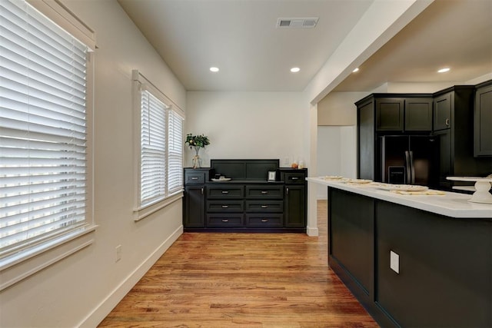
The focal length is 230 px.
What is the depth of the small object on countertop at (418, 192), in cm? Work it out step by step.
Edges: (393, 192), (445, 192)
True size ≈ 34.0 cm
Apparent size = 445 - 393 = 52 px
Distance = focal length * true size / apparent size = 230 * 34.0 / 52 = 150.4 cm
